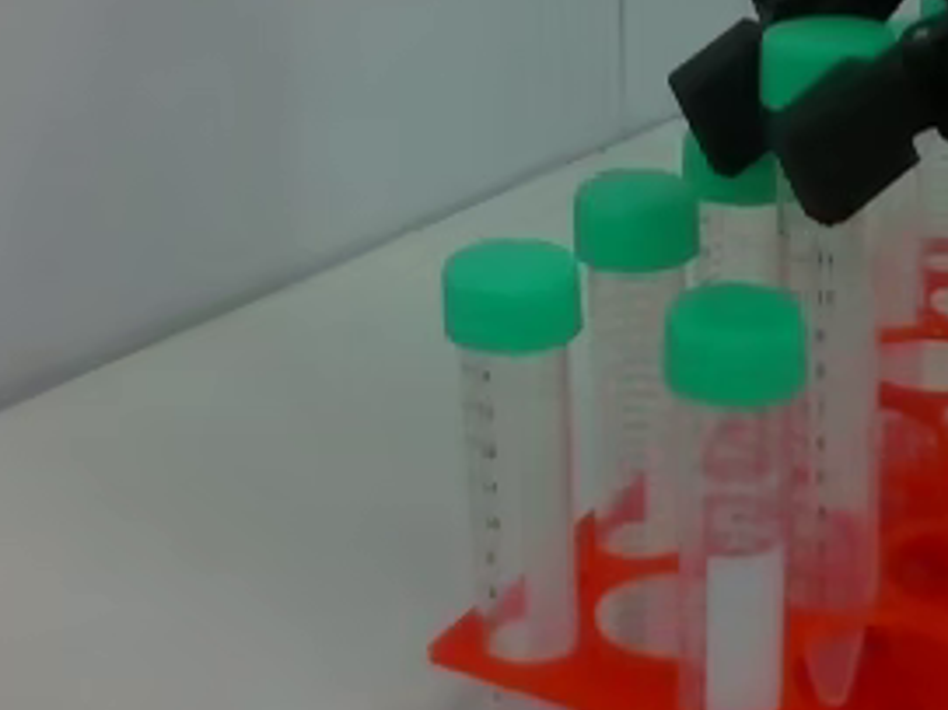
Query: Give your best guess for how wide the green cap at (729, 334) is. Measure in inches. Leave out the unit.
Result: 0.8
